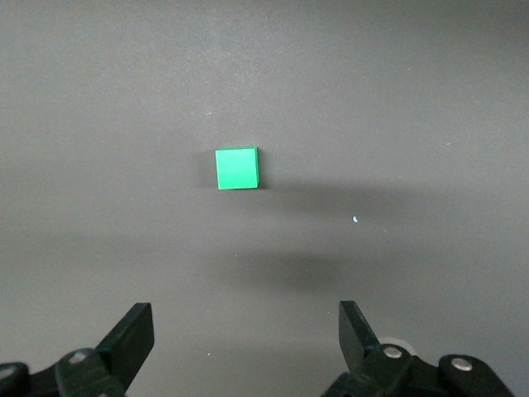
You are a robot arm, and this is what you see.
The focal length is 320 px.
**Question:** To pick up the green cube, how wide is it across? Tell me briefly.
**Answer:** 3.7 centimetres or so.

